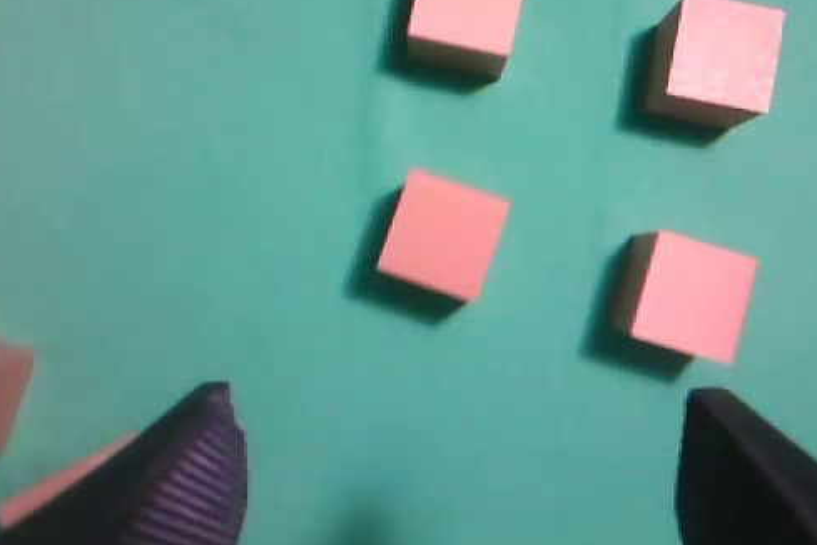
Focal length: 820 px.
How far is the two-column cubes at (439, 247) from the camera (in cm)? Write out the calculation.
Physical size ≈ 3.1 cm
Edge pixels: (426, 288), (460, 184)
Size in pixels = √((460 - 426)² + (288 - 184)²) = 109 px
Depth = focal length · physical size / size in pixels = 820 · 3.1 / 109 = 23.3 cm
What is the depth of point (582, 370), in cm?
26.0
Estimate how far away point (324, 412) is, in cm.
25.6
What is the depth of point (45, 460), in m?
0.250
